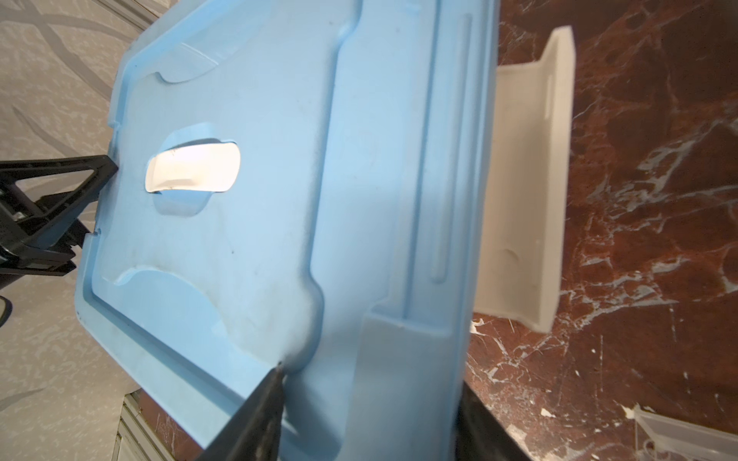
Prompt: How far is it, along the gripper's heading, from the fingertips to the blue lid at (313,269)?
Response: Approx. 0.018 meters.

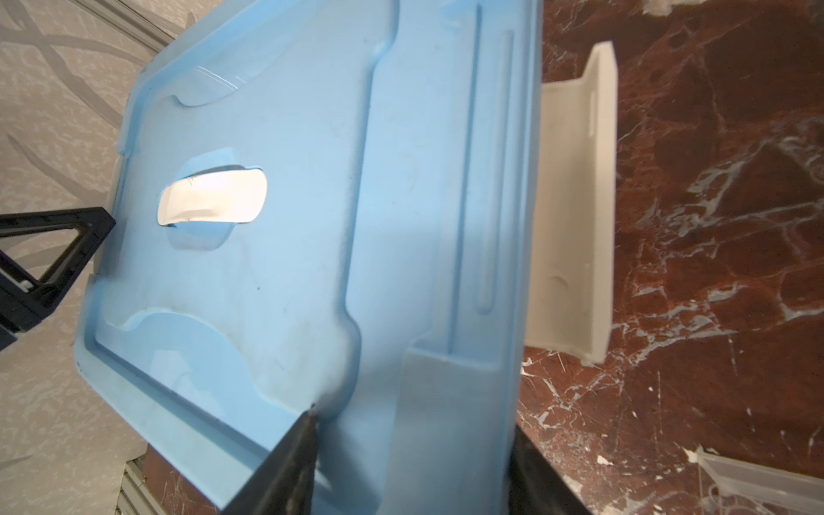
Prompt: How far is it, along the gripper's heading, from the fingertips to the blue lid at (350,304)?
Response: Approx. 0.019 meters.

